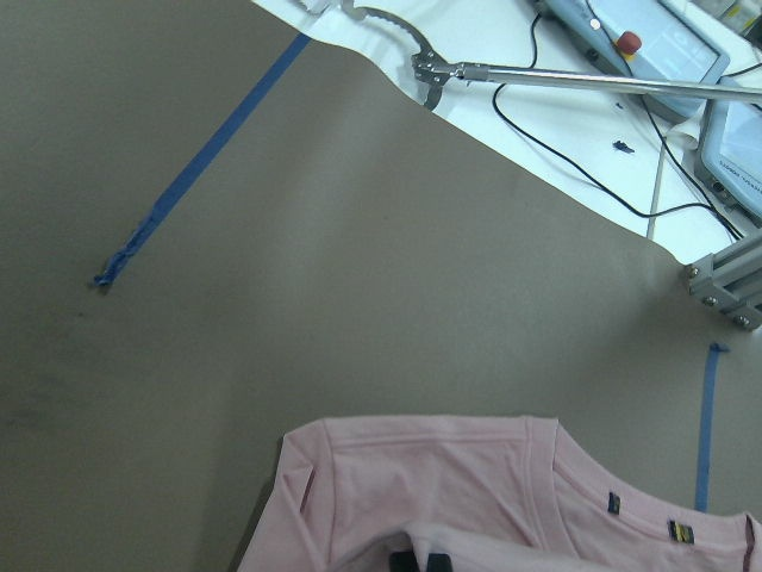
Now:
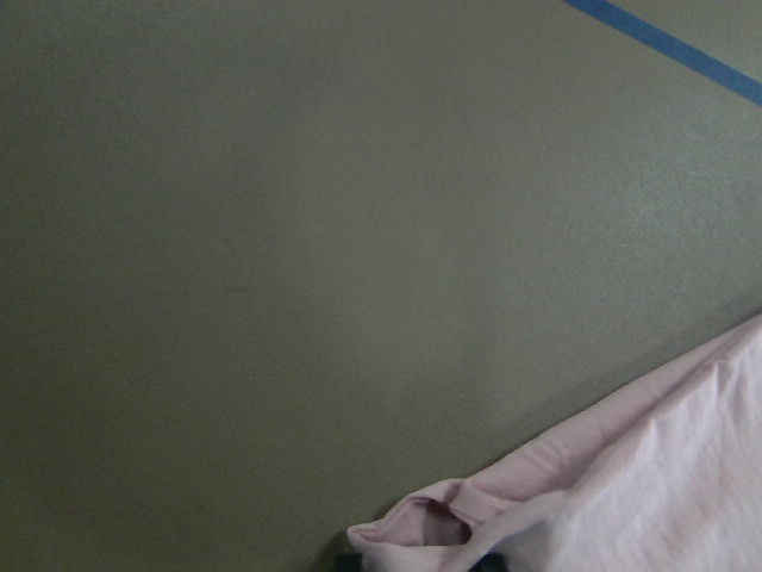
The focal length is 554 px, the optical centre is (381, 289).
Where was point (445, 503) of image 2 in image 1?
out of view
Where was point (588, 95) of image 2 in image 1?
out of view
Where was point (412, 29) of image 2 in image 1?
out of view
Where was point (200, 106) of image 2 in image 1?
out of view
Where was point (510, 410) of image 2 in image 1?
out of view
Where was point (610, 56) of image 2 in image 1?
out of view
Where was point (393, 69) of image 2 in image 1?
out of view
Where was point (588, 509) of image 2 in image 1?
out of view
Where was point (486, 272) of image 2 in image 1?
out of view
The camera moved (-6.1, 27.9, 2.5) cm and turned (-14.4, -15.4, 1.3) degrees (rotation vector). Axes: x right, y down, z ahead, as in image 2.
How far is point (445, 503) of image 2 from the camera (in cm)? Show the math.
Same point in image 1: out of view, so can't triangulate
Depth ≈ 17.3 cm
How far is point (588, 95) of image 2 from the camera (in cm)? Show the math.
Same point in image 1: out of view, so can't triangulate
Depth ≈ 21.5 cm
